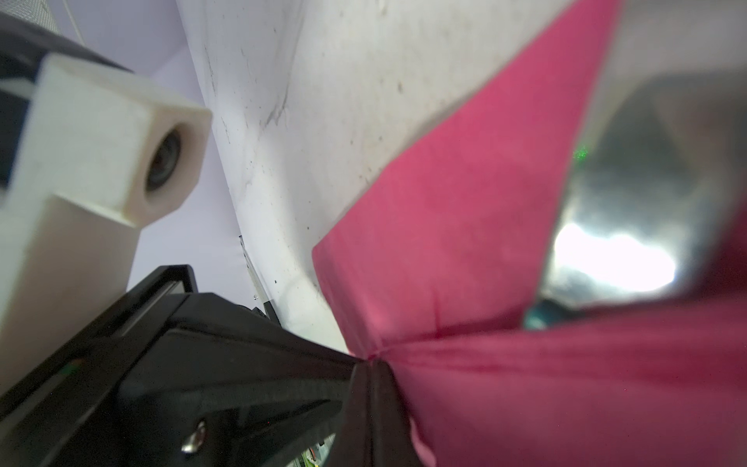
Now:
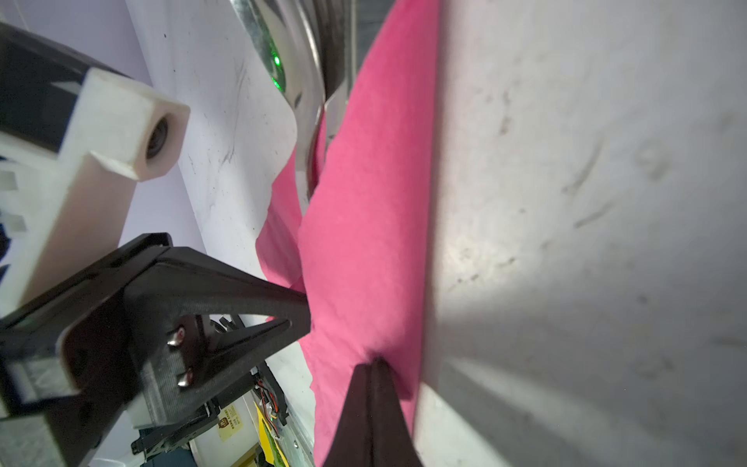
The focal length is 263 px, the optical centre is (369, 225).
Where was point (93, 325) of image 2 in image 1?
moved
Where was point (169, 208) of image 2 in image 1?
[203, 181]
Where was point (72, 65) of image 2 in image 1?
moved
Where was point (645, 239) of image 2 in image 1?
out of view
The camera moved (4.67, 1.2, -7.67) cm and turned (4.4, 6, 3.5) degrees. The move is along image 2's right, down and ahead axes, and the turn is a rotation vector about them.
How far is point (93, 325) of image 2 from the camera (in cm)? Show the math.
In image 1: it moved, so can't triangulate
Depth by eye ≈ 8.9 cm
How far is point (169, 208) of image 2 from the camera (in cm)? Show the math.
In image 1: (203, 181)
Lens distortion: small
With the camera's turn undone = (203, 181) rotated by (-4.4, -6, -3.5) degrees = (161, 211)
Disparity in x = 161 − 169 = -8 px, too small to triangulate
Depth by eye ≈ 53.3 cm
